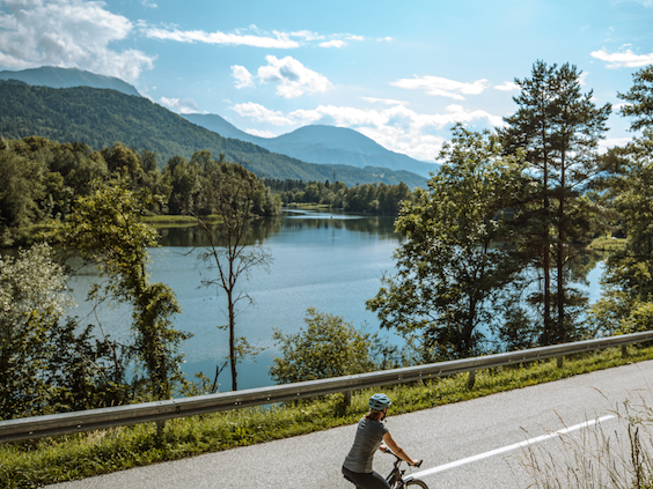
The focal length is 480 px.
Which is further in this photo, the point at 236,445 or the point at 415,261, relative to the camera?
the point at 415,261

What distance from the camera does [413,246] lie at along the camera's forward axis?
70.2ft

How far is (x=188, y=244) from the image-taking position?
205 ft

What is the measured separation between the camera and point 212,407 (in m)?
7.53

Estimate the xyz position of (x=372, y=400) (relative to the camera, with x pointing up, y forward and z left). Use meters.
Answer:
(-1.50, 4.72, -0.48)

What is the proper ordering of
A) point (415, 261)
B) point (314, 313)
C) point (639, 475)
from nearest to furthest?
point (639, 475) → point (314, 313) → point (415, 261)

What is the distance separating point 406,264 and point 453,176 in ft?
14.9

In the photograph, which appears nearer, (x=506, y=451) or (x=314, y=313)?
(x=506, y=451)

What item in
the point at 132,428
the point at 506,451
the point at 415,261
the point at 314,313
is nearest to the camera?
the point at 506,451

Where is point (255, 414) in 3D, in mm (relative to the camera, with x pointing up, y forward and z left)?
(-2673, 7994, 1051)

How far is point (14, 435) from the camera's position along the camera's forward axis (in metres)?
6.64

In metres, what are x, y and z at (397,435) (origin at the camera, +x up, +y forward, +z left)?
(-2.88, 7.38, -1.14)

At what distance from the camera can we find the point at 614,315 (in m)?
21.7

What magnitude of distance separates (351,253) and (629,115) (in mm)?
42558

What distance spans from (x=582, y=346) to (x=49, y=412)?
1402 centimetres

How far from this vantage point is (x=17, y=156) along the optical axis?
63.8 m

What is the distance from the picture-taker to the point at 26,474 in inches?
245

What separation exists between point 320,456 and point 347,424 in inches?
47.1

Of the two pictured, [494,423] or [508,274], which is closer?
[494,423]

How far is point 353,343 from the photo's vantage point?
16.6 metres

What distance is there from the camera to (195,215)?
56.2 feet

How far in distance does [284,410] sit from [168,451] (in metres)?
1.95

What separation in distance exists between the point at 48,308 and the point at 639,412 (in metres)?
16.8
